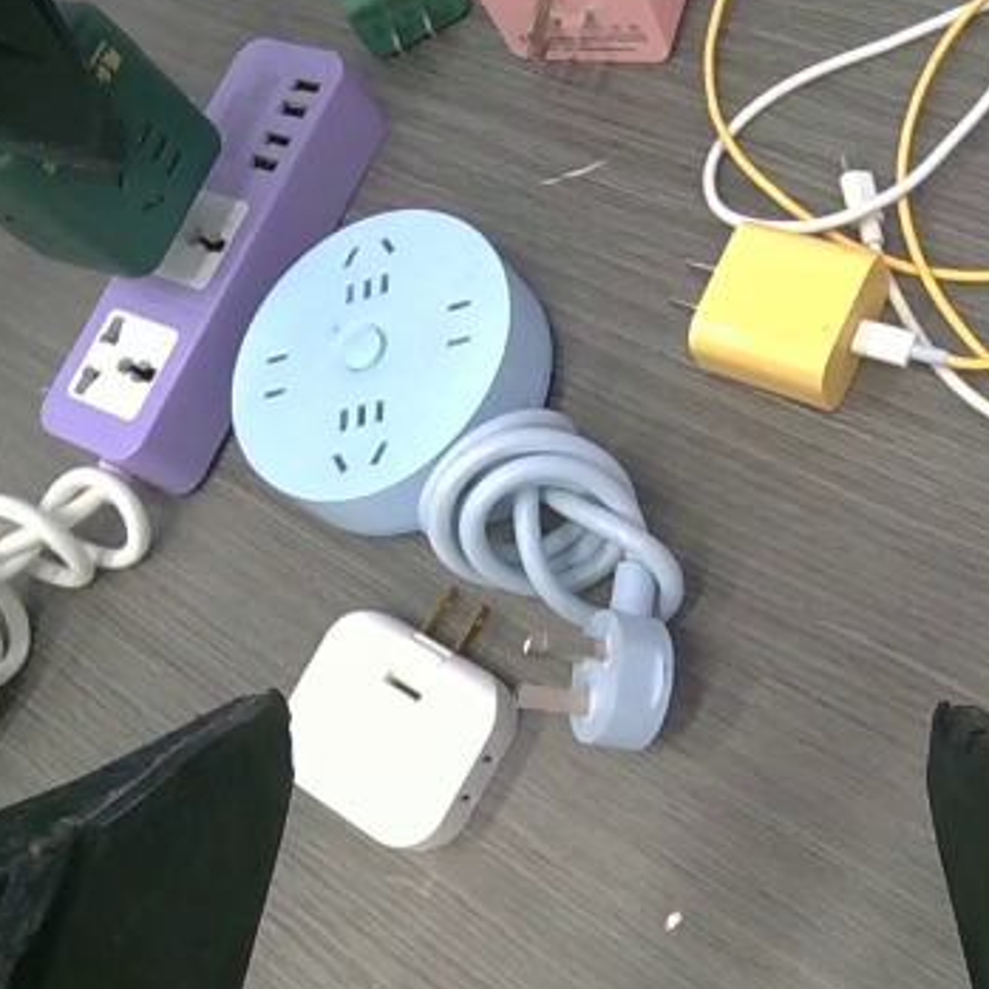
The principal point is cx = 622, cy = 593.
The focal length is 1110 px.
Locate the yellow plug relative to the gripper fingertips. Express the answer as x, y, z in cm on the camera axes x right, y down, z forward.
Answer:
(4.6, -9.6, 15.1)
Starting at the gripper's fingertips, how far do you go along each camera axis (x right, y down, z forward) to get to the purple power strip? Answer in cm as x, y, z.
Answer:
(-15.3, -8.3, 20.9)
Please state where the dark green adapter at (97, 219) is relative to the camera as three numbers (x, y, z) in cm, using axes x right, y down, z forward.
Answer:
(-15.2, -10.8, 31.9)
